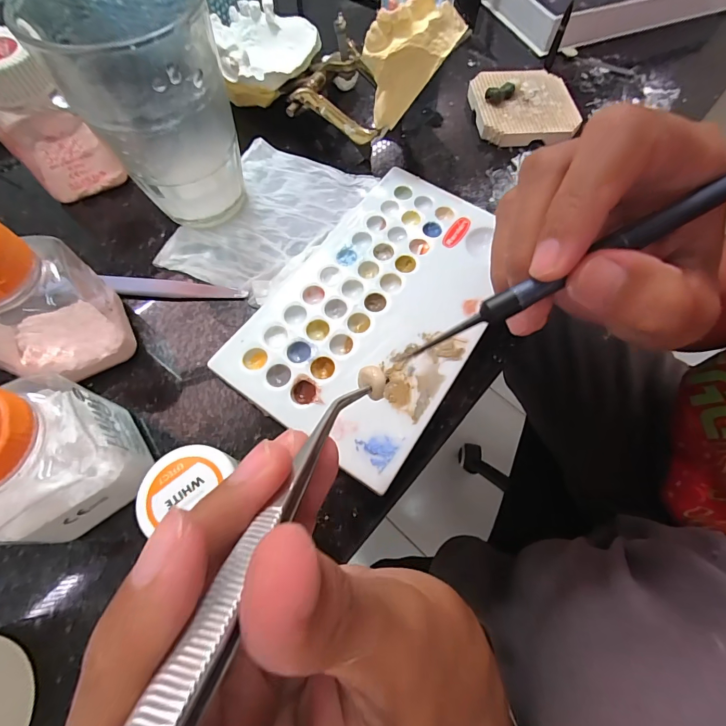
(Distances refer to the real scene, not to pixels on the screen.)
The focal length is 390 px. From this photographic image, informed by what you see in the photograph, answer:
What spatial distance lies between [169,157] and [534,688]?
0.27 meters

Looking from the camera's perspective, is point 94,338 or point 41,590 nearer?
point 41,590

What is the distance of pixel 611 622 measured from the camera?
0.14 metres

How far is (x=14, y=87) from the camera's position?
169 mm

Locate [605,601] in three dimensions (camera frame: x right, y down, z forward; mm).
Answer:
(94, 92, 153)

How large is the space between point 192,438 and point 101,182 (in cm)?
15.9

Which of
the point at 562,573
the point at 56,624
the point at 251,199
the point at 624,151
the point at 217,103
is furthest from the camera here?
the point at 251,199

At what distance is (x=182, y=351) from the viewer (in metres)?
0.19

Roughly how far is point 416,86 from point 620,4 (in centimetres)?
23.3

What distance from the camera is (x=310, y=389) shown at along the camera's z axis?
169 millimetres

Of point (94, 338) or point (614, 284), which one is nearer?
point (614, 284)

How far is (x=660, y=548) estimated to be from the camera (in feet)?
0.56

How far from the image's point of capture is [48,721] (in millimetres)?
137

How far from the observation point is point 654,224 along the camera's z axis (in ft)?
0.37

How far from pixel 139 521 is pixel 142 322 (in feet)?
0.33

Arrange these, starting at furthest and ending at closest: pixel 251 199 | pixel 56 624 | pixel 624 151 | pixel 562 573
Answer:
pixel 251 199 > pixel 562 573 > pixel 56 624 > pixel 624 151

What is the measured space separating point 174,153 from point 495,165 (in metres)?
0.18

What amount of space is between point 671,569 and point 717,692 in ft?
0.18

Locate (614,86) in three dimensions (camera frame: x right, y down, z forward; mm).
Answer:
(186, -205, 266)

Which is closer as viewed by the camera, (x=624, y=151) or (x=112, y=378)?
(x=624, y=151)

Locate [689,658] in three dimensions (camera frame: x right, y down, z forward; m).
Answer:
(0.095, 0.085, 0.114)

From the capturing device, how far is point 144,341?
189mm

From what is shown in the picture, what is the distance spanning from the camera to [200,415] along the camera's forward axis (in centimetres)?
17.6
